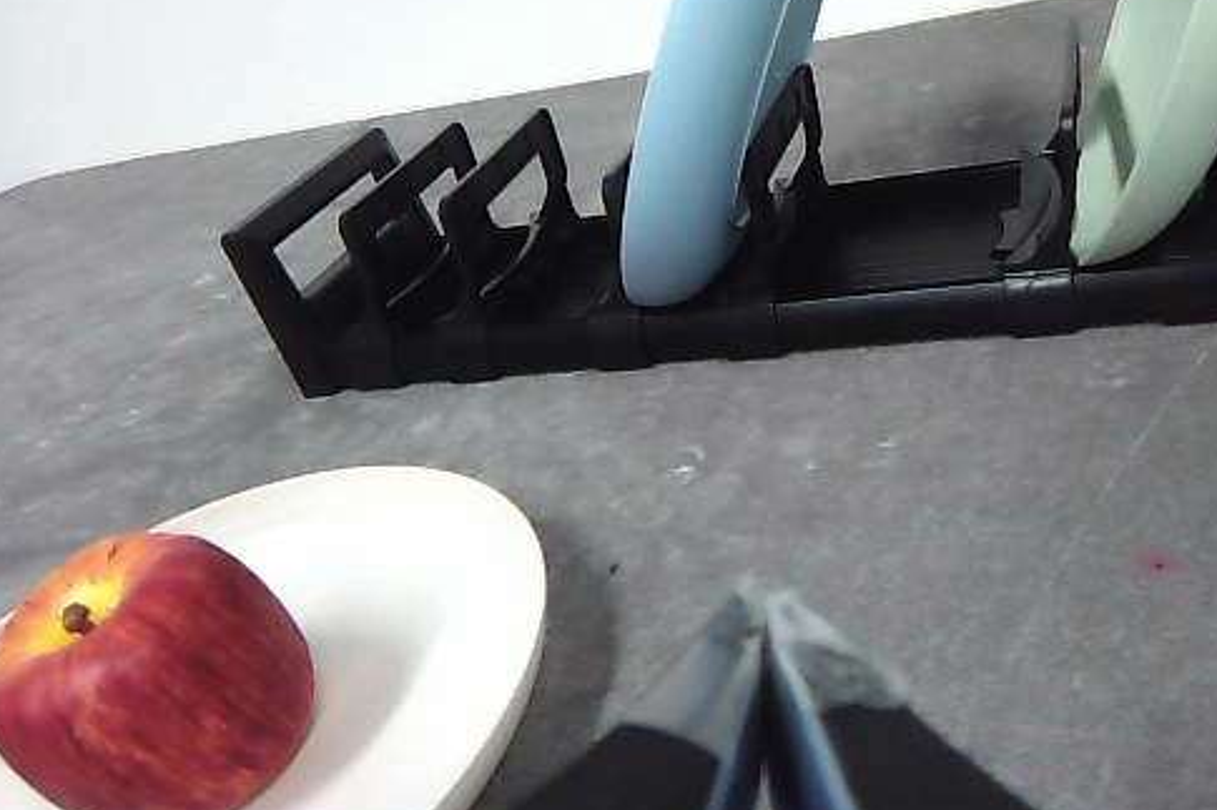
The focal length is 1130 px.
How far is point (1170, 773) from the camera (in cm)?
24.4
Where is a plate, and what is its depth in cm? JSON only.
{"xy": [405, 568], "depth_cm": 36.4}
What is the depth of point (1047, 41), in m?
0.639
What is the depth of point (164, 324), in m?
0.608
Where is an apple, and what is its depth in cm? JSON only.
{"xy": [141, 690], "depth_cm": 26.3}
